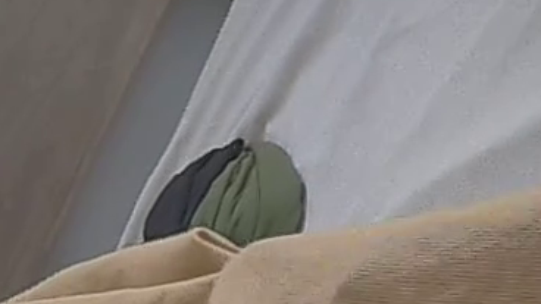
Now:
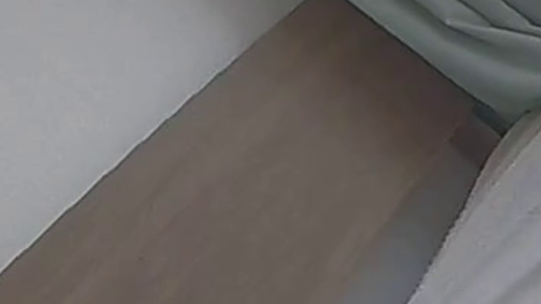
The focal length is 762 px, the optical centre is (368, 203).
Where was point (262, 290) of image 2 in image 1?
[59, 91]
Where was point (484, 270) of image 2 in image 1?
[264, 4]
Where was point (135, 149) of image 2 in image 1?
out of view
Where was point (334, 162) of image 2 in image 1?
out of view
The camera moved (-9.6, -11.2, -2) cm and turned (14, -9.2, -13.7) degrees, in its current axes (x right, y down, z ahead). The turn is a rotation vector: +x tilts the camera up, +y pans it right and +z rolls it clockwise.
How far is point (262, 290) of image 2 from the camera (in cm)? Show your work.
Match in image 1: (59, 91)
Lens distortion: too large to triangulate
Depth by eye ≈ 118.5 cm
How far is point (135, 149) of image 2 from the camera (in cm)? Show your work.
Match in image 1: out of view, so can't triangulate
Depth by eye ≈ 118.8 cm
